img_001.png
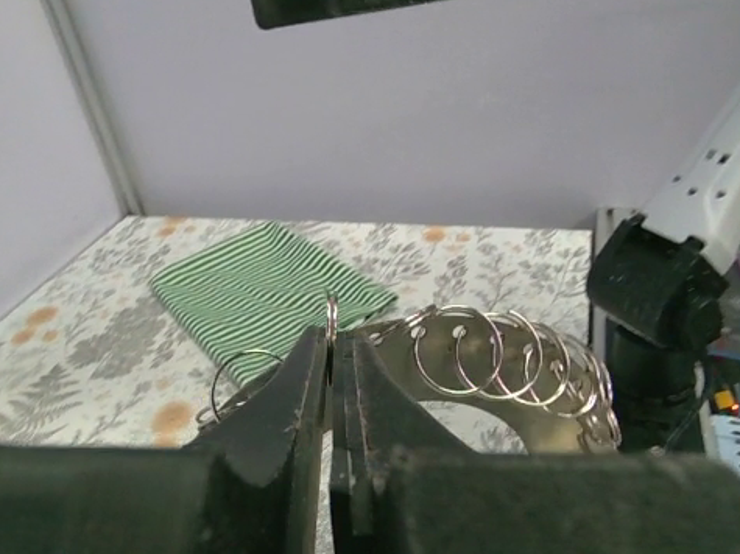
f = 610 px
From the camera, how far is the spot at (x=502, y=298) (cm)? 66.2 centimeters
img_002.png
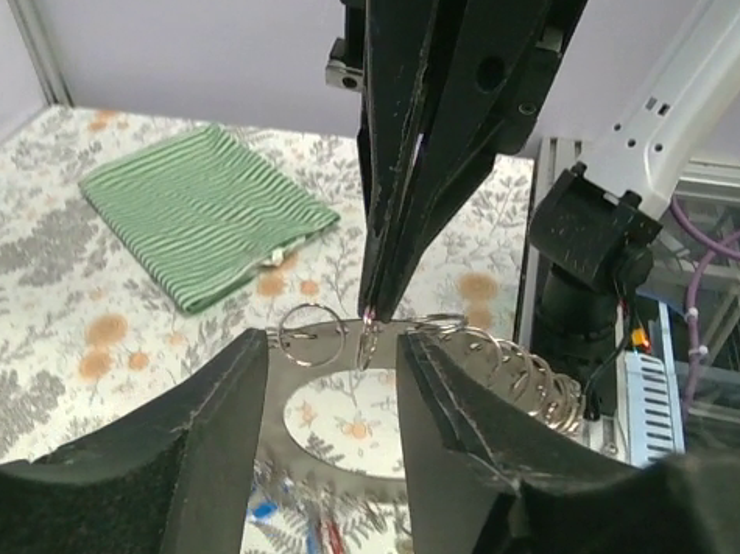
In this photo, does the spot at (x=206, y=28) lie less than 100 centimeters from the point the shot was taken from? Yes
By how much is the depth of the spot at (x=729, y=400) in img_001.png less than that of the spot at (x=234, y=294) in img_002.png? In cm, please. 7.7 centimeters
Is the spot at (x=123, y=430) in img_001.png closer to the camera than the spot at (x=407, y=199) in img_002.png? No
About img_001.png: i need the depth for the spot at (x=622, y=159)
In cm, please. 74.4 centimeters
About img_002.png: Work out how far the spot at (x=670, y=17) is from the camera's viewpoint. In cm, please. 66.6 centimeters
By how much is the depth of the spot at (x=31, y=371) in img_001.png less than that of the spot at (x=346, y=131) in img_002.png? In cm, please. 18.6 centimeters
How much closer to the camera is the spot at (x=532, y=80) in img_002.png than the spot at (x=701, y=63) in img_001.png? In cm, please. 46.6 centimeters
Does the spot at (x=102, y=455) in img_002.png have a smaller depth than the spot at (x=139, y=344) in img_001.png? Yes
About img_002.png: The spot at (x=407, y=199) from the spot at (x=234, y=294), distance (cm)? 44.0 centimeters
